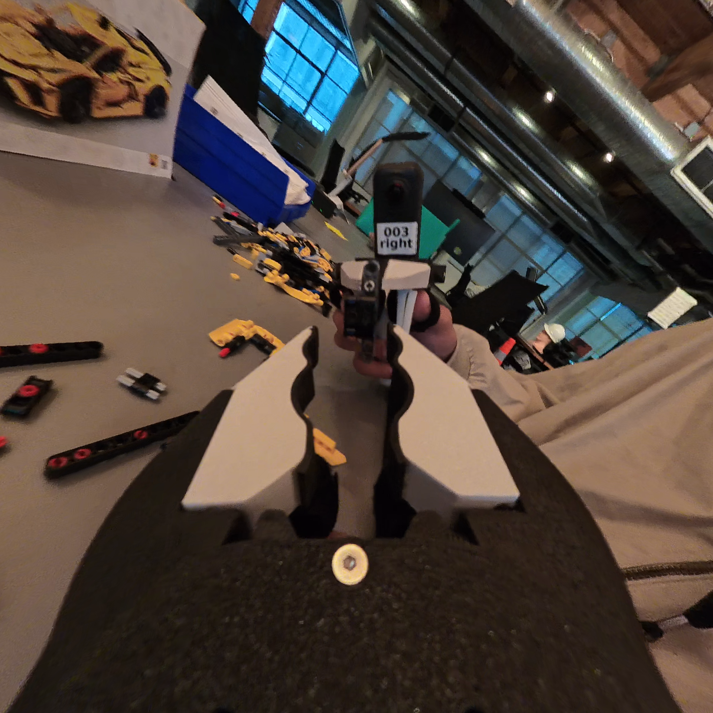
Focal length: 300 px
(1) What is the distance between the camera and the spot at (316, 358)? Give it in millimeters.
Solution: 130 millimeters
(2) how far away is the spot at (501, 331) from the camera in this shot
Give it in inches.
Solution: 128.0 inches
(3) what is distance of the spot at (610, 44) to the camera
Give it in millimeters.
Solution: 2830 millimeters
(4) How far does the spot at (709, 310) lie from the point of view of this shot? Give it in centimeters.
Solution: 415.7 centimeters
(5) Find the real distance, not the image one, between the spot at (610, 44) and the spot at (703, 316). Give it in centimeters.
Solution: 375.2 centimeters
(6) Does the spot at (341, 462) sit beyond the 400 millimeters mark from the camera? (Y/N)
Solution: N
